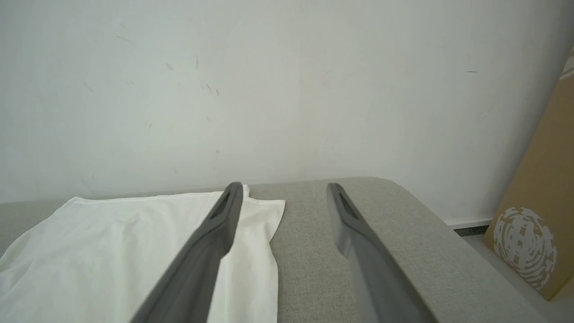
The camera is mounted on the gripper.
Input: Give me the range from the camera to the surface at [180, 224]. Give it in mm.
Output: The surface at [180, 224] sits about 355 mm away.
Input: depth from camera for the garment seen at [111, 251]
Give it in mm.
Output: It's about 302 mm away.
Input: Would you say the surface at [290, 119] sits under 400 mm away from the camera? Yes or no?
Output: no
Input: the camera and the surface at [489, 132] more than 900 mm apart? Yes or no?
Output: no
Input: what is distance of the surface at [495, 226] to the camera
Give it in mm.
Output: Around 700 mm.
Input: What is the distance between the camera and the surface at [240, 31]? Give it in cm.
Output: Maybe 46.2 cm.
